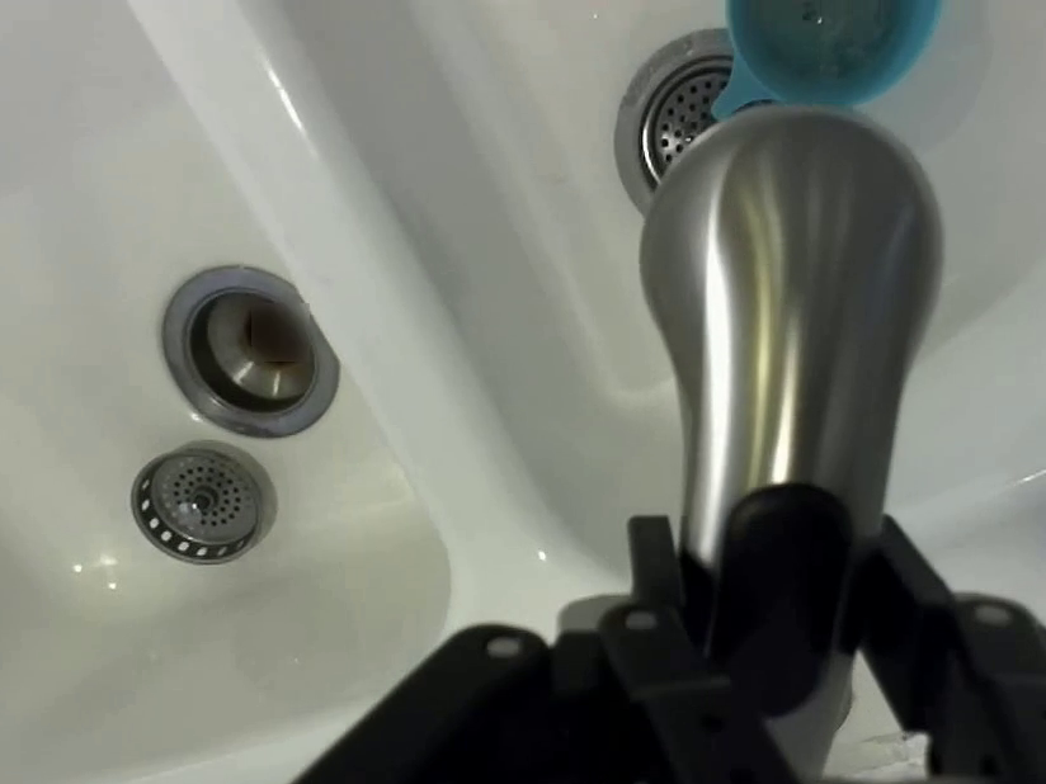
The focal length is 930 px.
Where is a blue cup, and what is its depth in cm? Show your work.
Pixel: (823, 48)
Edges: (734, 60), (914, 60)
Apparent span = 914 − 734 = 180 px
Actual span ≈ 8.5 cm
Distance = focal length × actual span / apparent span = 930 × 8.5 / 180 = 43.9 cm
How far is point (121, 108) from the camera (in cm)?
52.2
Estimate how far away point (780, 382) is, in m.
0.144
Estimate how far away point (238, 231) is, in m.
0.551
